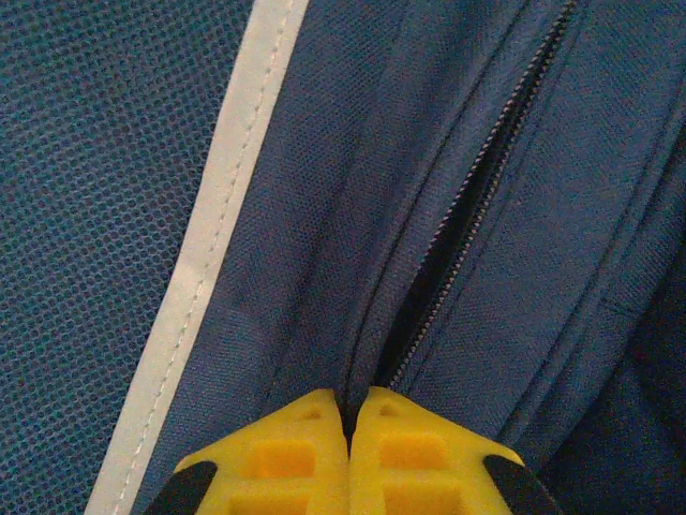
The camera is separated from the partly parted zipper at 472,204 by 9 cm.
The spot at pixel 59,160 lies at roughly 10 cm from the camera.
The distance from the partly parted zipper at 472,204 to the spot at pixel 604,173 is 5 cm.
In camera coordinates, the spot at pixel 331,47 has a depth of 10 cm.
